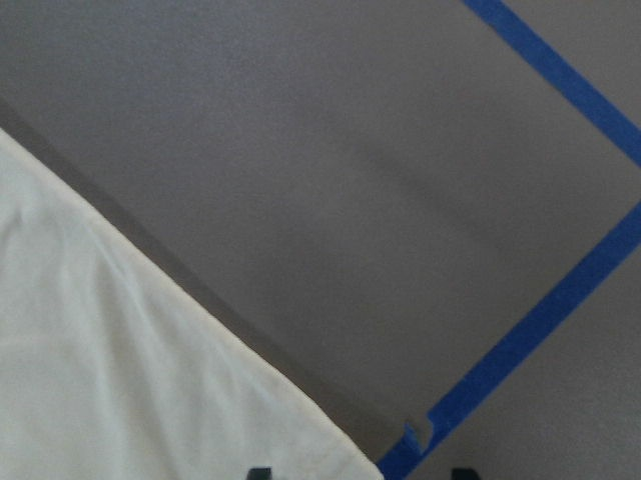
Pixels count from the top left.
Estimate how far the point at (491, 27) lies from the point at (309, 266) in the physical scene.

109 mm

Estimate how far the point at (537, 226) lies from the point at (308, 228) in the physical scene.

80 mm

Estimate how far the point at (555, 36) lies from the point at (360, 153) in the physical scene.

82 mm

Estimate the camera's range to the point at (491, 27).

169 mm

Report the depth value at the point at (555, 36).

167 mm

